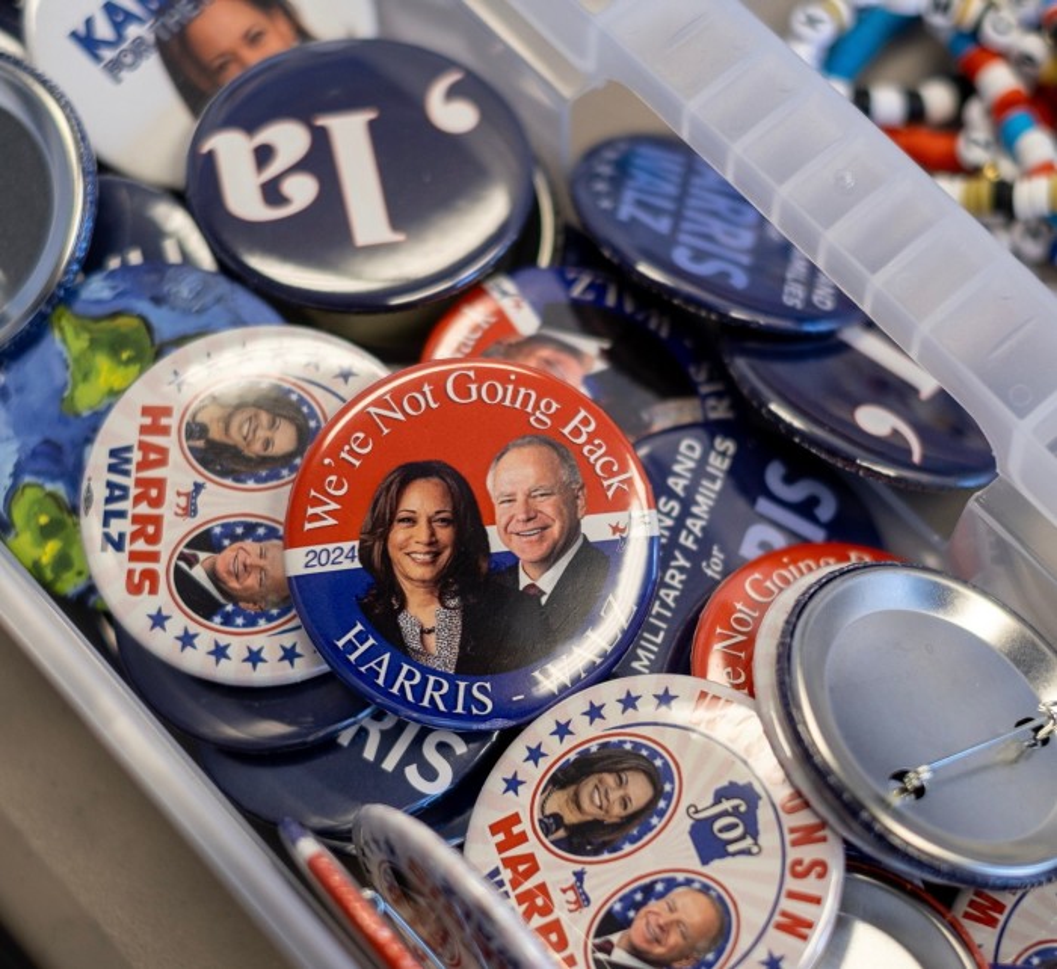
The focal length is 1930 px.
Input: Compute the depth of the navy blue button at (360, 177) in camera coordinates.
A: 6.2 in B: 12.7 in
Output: B
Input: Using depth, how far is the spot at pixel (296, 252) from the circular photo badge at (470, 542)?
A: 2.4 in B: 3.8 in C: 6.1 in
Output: A
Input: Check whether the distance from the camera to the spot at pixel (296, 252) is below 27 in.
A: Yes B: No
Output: A
